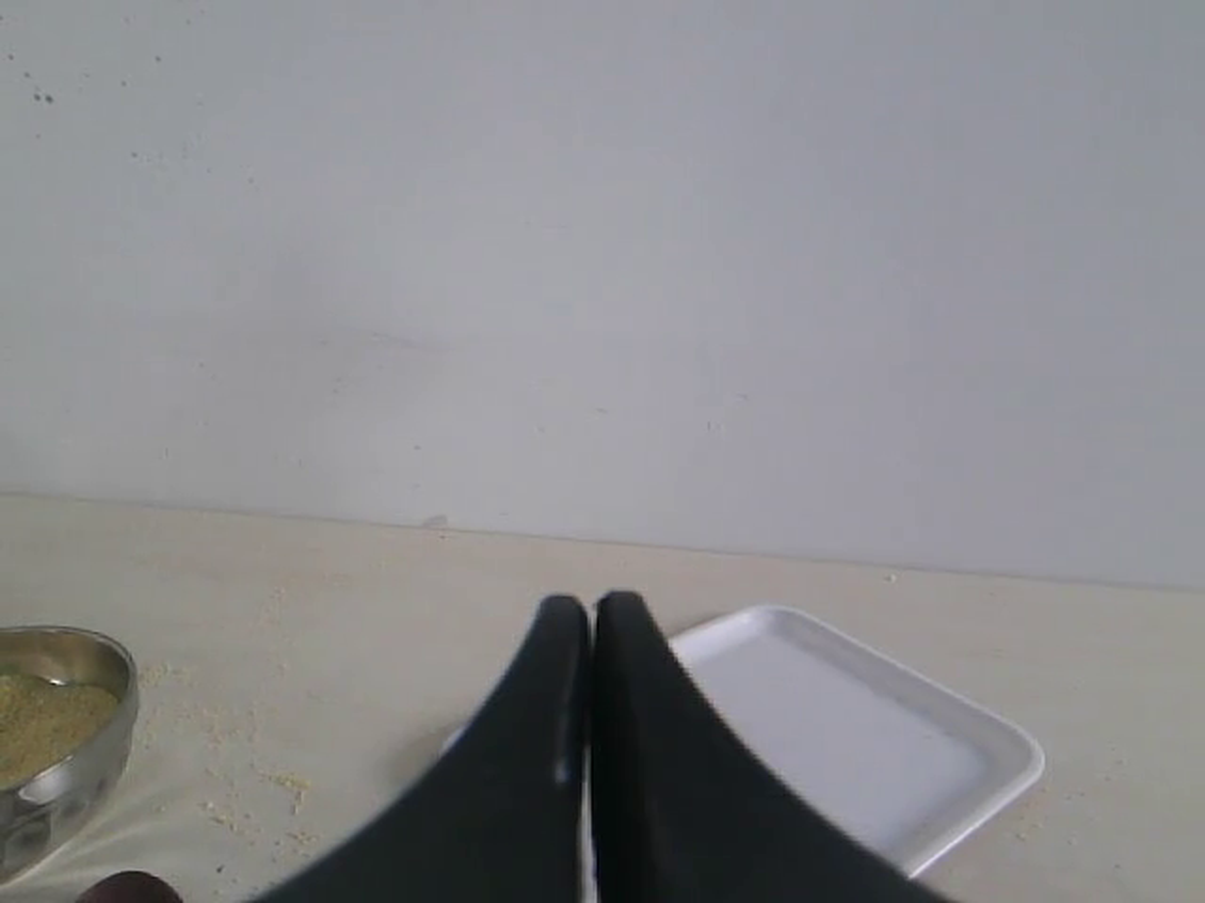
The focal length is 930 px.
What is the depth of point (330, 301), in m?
0.687
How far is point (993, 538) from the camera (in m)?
0.673
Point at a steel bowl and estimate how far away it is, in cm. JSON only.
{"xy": [76, 755], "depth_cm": 37.0}
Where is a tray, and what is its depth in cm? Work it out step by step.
Location: (848, 723)
Opposite edges: (708, 621), (989, 819)
Apparent size = √((989 − 708)² + (819 − 621)²) = 344 px
Physical size ≈ 19.6 cm
Depth = focal length × physical size ÷ apparent size = 930 × 19.6 ÷ 344 = 53.0 cm
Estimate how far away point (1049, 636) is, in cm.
60.8
